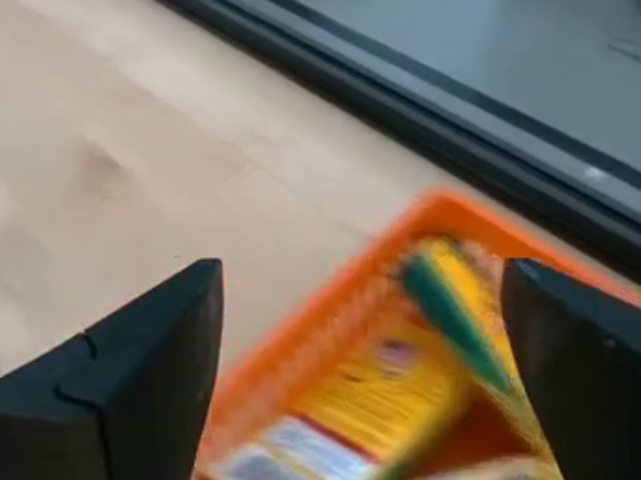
**Question:** In this image, is the orange basket near (x=361, y=303) less than 50 millimeters from the tips of the fingers?
A: No
B: Yes
**Answer:** A

